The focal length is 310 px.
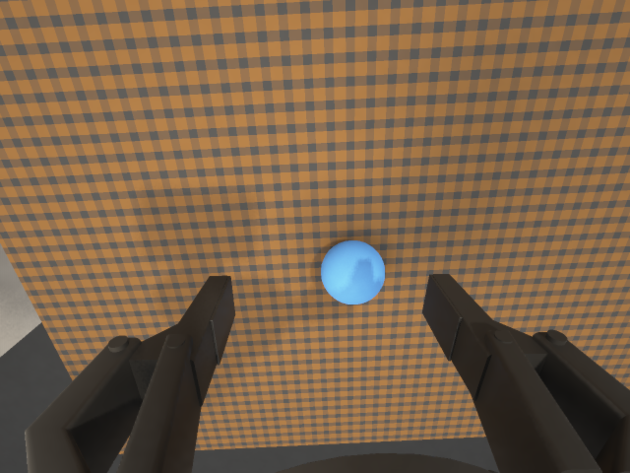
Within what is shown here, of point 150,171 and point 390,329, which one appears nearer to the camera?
point 150,171

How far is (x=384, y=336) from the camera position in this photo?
25.8 centimetres

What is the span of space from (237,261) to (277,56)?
0.446 ft

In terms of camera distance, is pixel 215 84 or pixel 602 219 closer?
pixel 215 84

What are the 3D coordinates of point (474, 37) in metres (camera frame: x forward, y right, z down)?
(0.170, 0.089, -0.110)

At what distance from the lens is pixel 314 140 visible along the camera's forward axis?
0.192 meters

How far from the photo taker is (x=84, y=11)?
6.39 inches

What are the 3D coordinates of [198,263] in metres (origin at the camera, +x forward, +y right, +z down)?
(0.226, -0.086, 0.020)

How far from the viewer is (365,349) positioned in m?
0.264

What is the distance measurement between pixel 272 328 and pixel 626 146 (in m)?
0.276

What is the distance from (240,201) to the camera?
20.7 centimetres

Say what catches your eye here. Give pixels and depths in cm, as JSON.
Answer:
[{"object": "ball", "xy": [352, 272], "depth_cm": 18.5}]

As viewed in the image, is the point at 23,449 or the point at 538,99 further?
the point at 23,449

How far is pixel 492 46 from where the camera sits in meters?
0.172

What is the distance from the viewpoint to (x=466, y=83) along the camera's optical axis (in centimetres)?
18.0

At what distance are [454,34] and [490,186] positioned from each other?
0.095 metres

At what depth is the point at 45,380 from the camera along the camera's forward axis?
1.502 meters

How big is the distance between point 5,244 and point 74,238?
5.0cm
